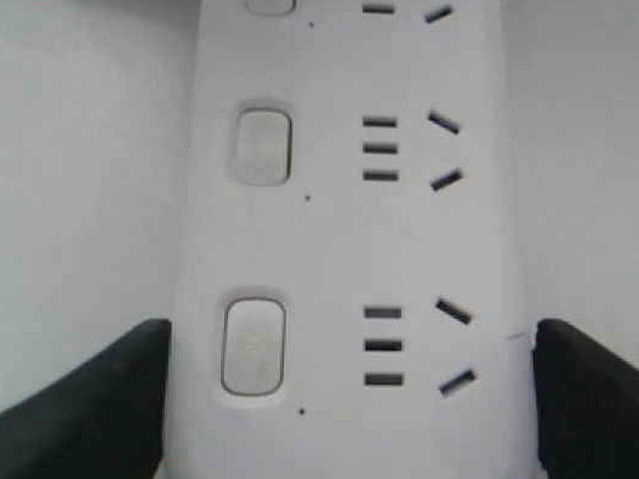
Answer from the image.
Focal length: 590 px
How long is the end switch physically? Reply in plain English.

That's around 18 mm.

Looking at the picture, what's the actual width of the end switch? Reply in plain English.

Close to 11 mm.

